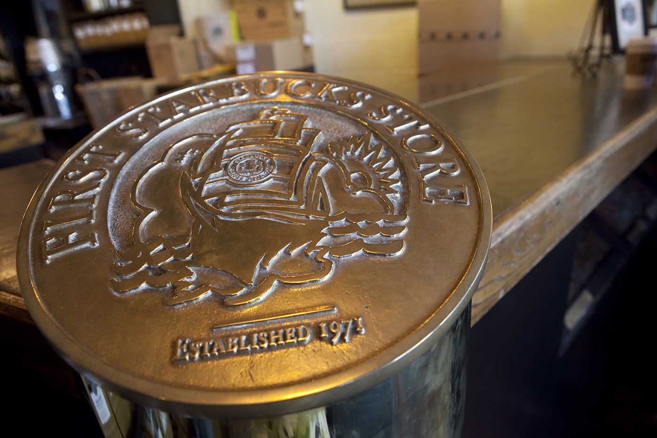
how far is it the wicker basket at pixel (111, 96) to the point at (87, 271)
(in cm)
190 cm

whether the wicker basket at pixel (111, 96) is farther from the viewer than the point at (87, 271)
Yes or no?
yes

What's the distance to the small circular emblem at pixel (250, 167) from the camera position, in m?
0.47 m

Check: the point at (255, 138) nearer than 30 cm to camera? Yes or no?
no

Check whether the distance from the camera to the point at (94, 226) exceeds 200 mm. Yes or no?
yes

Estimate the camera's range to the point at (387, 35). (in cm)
237 cm

